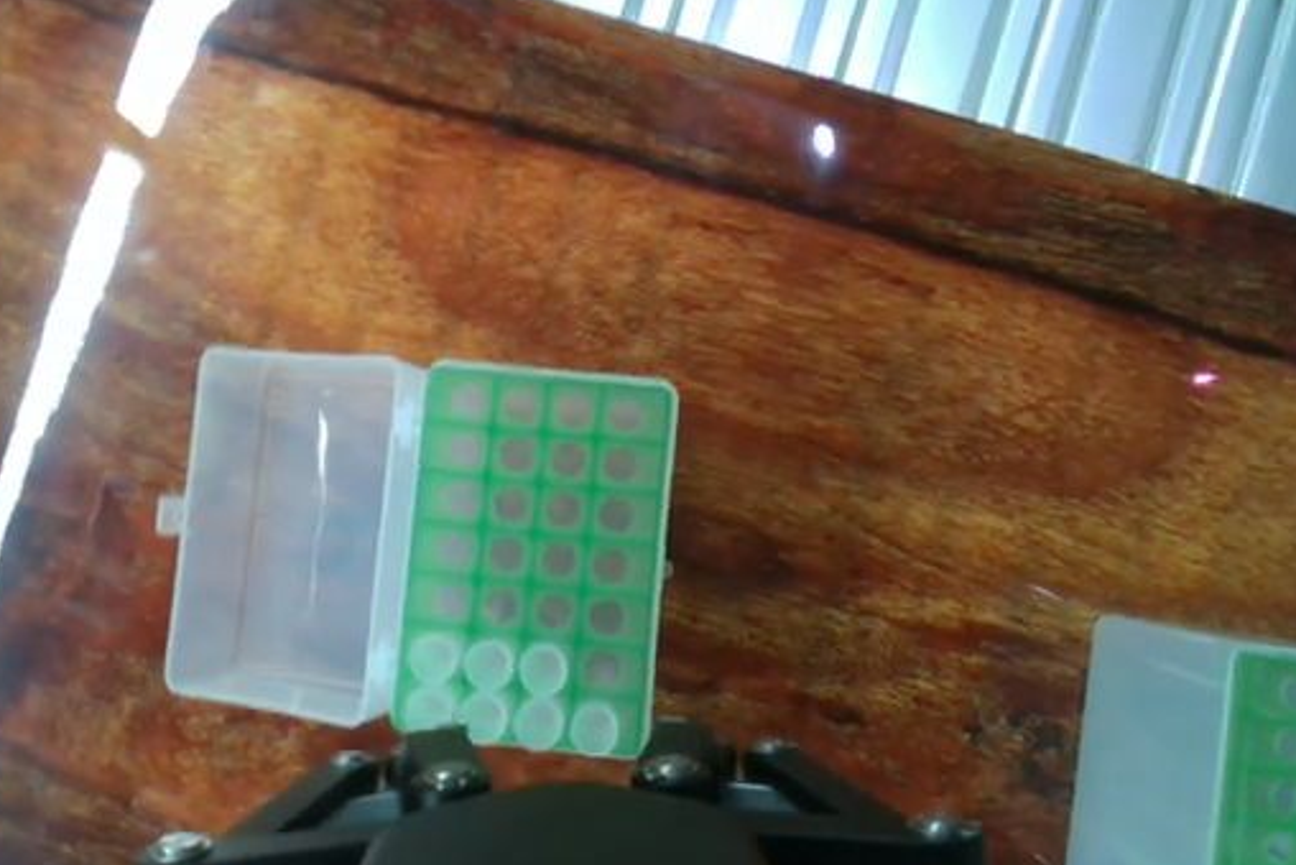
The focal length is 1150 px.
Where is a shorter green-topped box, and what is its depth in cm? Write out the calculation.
Position in the image: (549, 442)
Opposite edges: (518, 744), (555, 371)
Apparent size = √((555 - 518)² + (744 - 371)²) = 375 px
Physical size ≈ 12.2 cm
Depth = focal length × physical size / apparent size = 1150 × 12.2 / 375 = 37.4 cm
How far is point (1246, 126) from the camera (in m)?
0.518
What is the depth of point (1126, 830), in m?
0.443
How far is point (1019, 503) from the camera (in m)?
0.513
